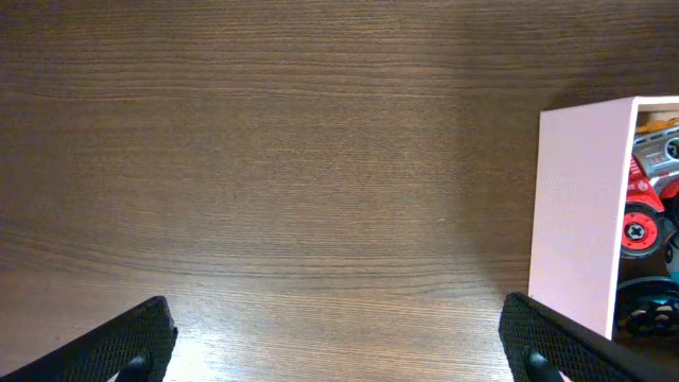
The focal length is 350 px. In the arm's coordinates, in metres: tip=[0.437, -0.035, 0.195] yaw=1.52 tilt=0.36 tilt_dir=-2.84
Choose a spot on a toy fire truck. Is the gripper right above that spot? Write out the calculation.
Toy fire truck: pixel (651, 206)
Going straight down, the gripper lands at: (371, 203)
Error right in the picture ≈ 0.176 m
Error up in the picture ≈ 0.013 m
Picture right, in the arm's axes = (cos(yaw), sin(yaw)) = (cos(1.52), sin(1.52)) = (0.051, 0.999)
Picture up, in the arm's axes = (-sin(yaw), cos(yaw)) = (-0.999, 0.051)
Move = error right × picture right + error up × picture up = 0.176 × (0.051, 0.999) + 0.013 × (-0.999, 0.051) = (-0.004, 0.176) m
New position = tip + move = (0.437, -0.035) + (-0.004, 0.176) = (0.433, 0.141) m
Distance to move = √((-0.004)² + 0.176²) = 0.176 m
Lined up (within 0.02 m)? 0.176 ≥ 0.02, so no
